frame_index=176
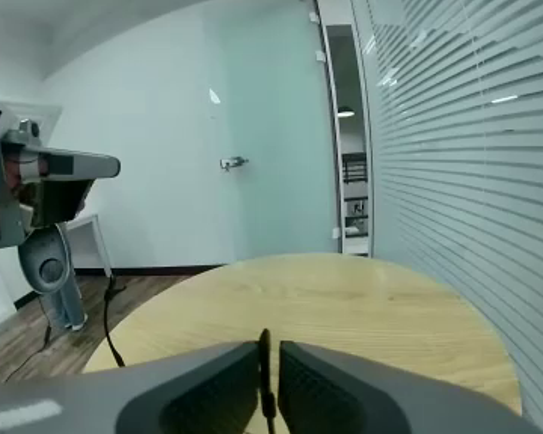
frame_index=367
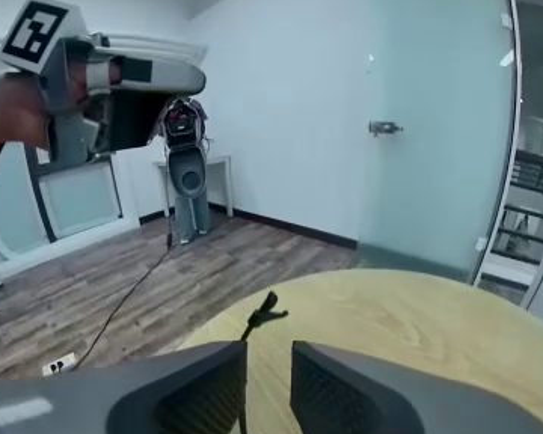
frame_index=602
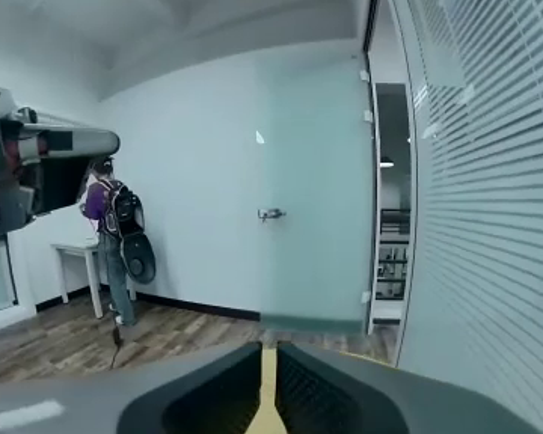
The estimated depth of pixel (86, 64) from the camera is 7.0ft.
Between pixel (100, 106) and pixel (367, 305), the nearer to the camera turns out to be pixel (367, 305).
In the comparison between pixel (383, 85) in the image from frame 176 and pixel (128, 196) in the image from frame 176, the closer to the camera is pixel (383, 85) in the image from frame 176.
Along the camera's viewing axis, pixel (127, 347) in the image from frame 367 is 3.2ft out.
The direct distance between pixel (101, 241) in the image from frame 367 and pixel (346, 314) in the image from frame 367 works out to 9.2ft.
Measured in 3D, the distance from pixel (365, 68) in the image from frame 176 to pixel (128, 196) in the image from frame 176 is 7.2ft.
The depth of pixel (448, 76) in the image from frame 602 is 1.6ft.
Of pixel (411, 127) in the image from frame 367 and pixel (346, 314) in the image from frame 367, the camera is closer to pixel (346, 314) in the image from frame 367.
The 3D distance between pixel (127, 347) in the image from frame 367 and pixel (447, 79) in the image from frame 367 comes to 7.8ft.
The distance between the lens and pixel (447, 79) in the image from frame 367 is 3.5ft.
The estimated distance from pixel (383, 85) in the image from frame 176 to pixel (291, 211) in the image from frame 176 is 4.2ft.
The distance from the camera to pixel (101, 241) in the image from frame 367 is 7.3ft.
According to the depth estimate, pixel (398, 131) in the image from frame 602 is 5.9ft from the camera.
